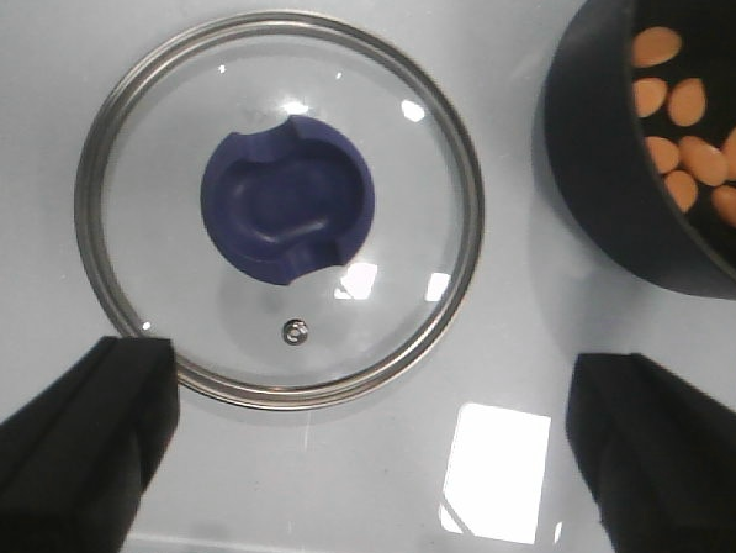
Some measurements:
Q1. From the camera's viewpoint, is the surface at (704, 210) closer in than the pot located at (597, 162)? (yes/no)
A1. No

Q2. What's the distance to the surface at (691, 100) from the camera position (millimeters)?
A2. It's 287 mm away.

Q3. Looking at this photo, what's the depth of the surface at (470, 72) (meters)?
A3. 0.279 m from the camera.

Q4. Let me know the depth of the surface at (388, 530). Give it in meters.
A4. About 0.277 m from the camera.

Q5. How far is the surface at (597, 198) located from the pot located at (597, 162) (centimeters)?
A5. About 1.9 cm apart.

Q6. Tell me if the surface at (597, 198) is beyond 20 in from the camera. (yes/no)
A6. No

